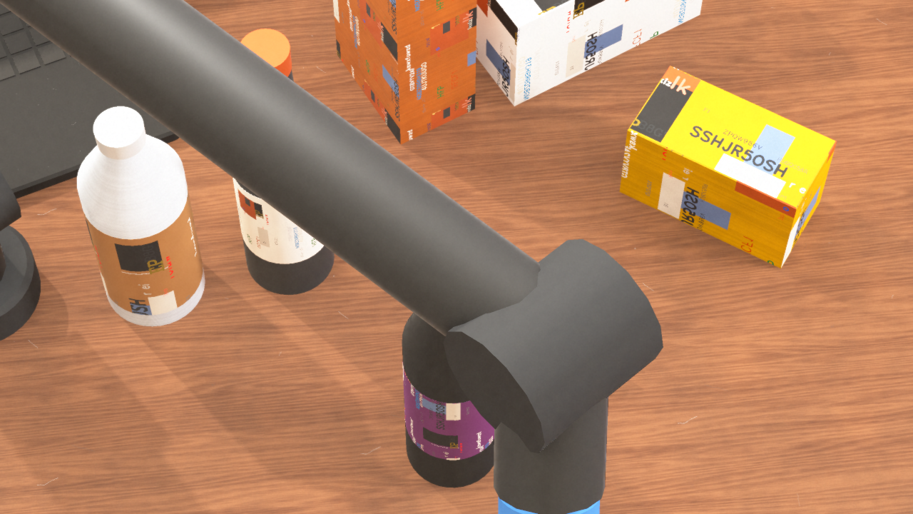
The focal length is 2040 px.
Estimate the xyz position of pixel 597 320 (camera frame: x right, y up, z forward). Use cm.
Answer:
(5.9, -2.7, 85.8)

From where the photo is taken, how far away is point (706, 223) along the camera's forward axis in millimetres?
1391

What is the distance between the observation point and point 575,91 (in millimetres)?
1464

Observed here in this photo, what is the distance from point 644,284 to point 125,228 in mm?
355

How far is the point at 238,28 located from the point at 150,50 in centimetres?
61.8

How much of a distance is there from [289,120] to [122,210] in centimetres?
39.6

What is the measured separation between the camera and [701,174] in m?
1.349

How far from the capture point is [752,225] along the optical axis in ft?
4.475

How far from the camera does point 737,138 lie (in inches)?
53.20

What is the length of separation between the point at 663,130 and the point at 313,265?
0.819 feet

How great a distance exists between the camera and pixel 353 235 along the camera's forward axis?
873 millimetres

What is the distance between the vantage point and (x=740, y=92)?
1464 mm

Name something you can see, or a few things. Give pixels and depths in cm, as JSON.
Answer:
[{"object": "bottle", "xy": [140, 221], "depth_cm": 125.4}]

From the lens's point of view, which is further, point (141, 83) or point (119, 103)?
point (119, 103)

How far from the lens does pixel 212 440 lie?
4.316ft

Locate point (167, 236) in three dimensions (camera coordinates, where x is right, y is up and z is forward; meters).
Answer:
(-0.182, 0.013, 1.280)

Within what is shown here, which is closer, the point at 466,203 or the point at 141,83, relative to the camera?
the point at 141,83

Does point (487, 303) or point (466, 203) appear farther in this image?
point (466, 203)
